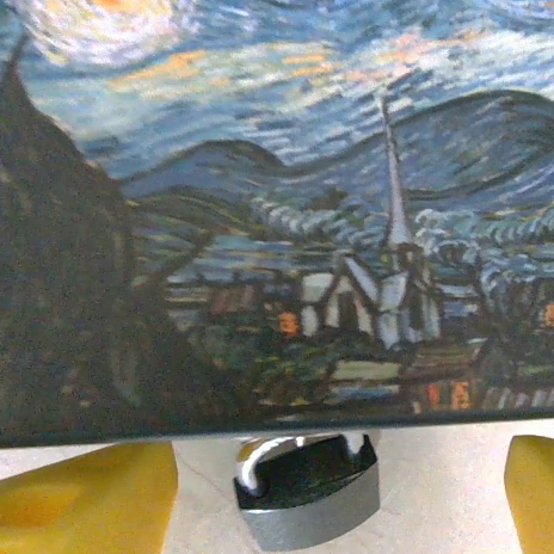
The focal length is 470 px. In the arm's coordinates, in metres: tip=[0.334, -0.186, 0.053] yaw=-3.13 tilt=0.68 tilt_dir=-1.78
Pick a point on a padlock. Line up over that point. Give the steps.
Padlock: at (313, 508)
Where the gripper would land: (332, 454)
Offset right in the image ≈ -0.004 m
Offset up in the image ≈ -0.010 m
Image right, in the arm's axes = (cos(yaw), sin(yaw)) = (cos(-3.13), sin(-3.13)) = (-1.000, -0.012)
Image up, in the arm's axes = (-sin(yaw), cos(yaw)) = (0.012, -1.000)
Move = offset right × image right + offset up × image up = -0.004 × (-1.000, -0.012) + (-0.010) × (0.012, -1.000) = (0.004, 0.010) m
Goal = tip + move = (0.334, -0.186) + (0.004, 0.010) = (0.338, -0.176) m
Distance to move = √(0.004² + 0.010²) = 0.011 m
Already lined up (within 0.02 m)? 0.011 < 0.02, so yes
